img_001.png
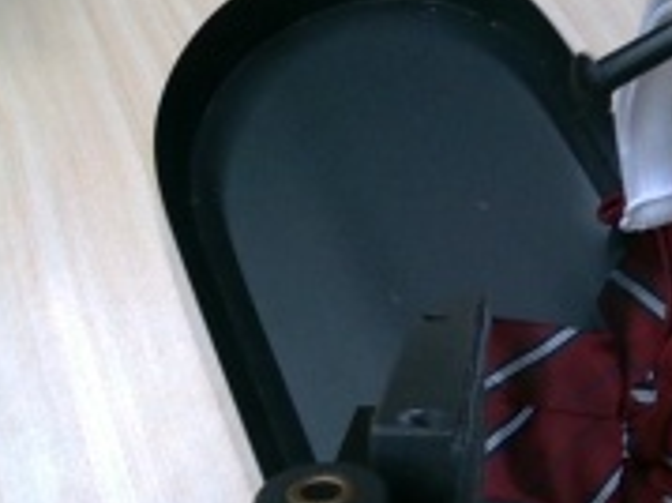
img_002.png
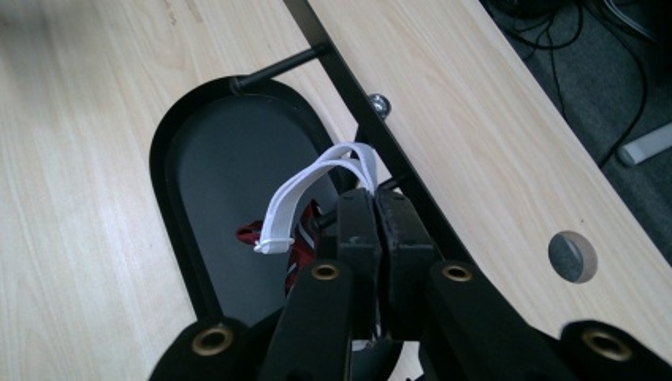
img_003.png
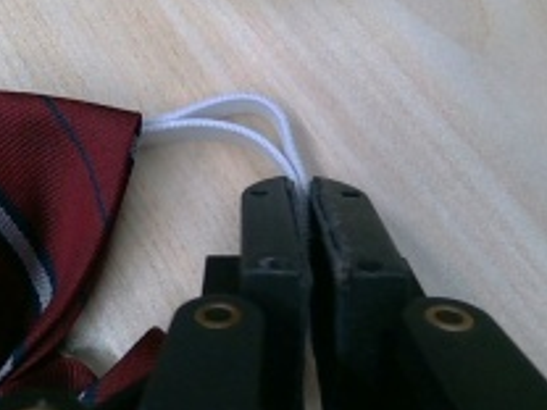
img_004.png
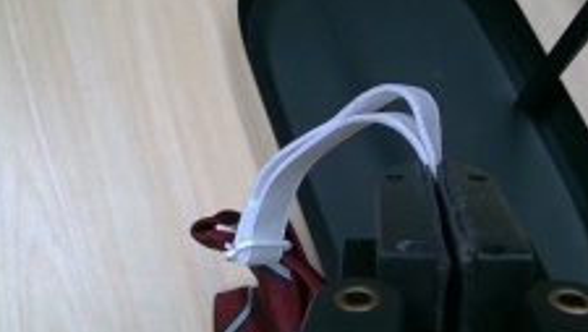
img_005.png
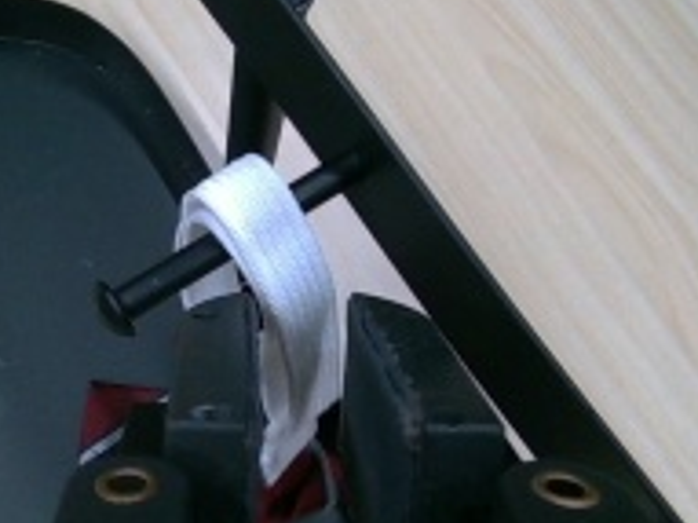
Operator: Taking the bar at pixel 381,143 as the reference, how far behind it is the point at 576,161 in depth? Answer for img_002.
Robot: approximately 234 mm
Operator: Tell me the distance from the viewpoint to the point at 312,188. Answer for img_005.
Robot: approximately 96 mm
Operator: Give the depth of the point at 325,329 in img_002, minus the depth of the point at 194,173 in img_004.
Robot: -256 mm
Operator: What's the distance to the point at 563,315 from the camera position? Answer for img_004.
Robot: approximately 63 mm
